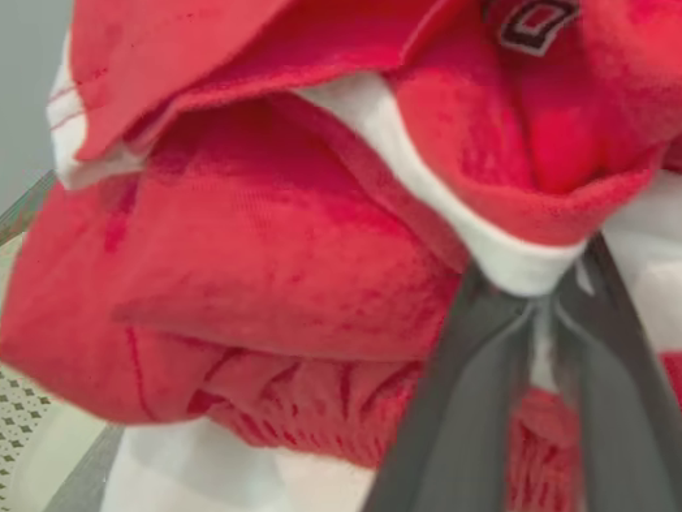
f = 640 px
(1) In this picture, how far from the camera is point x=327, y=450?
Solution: Roughly 14.3 centimeters.
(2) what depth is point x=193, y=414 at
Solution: Roughly 15.1 centimeters.
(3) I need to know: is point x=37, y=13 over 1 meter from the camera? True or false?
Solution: False.
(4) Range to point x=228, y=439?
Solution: Roughly 17.4 centimeters.
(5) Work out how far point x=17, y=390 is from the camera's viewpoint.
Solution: Roughly 62.8 centimeters.
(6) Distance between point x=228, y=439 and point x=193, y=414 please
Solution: Roughly 2.6 centimeters.
